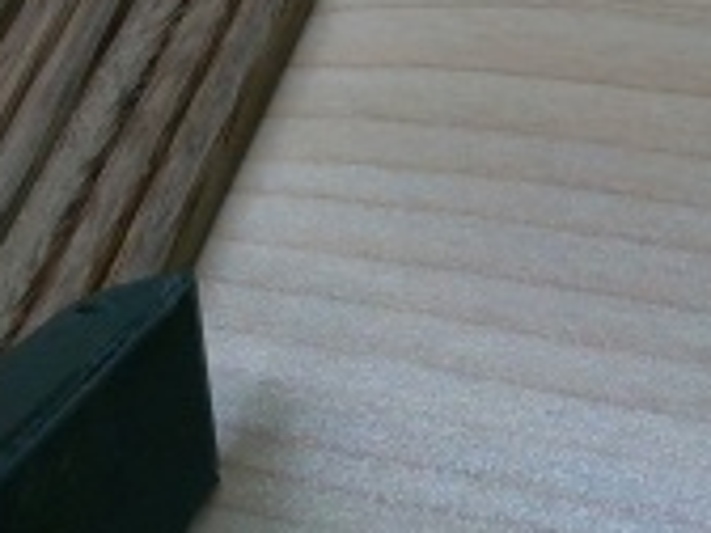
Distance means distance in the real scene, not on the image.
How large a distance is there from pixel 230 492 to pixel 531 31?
0.07 metres

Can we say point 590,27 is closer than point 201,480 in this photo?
No

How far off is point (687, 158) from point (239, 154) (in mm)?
57

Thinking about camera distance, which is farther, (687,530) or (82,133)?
(82,133)

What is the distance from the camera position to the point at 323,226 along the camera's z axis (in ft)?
0.38

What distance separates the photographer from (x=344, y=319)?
110 millimetres

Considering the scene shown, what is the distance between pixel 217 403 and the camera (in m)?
0.11

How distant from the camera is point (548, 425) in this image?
9.9 centimetres

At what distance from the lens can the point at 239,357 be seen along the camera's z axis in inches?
4.33

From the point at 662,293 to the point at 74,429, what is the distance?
6.5 centimetres

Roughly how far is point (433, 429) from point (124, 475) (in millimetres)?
36

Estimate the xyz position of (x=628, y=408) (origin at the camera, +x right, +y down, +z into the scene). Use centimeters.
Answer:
(3.0, 1.6, 9.8)

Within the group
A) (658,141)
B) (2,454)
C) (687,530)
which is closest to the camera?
(2,454)

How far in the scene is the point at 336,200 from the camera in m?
0.12

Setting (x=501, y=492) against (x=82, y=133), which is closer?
(x=501, y=492)

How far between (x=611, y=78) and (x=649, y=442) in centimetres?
5.0

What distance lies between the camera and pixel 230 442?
10.6cm

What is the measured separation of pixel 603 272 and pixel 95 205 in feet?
0.20

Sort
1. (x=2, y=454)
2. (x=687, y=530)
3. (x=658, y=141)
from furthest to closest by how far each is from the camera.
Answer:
(x=658, y=141) > (x=687, y=530) > (x=2, y=454)

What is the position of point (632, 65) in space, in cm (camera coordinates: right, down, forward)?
(3.7, -2.7, 11.9)

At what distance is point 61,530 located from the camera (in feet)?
0.23

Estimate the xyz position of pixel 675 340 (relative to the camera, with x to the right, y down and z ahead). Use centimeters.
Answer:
(3.7, 0.9, 10.1)

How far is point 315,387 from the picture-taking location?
10.7 centimetres
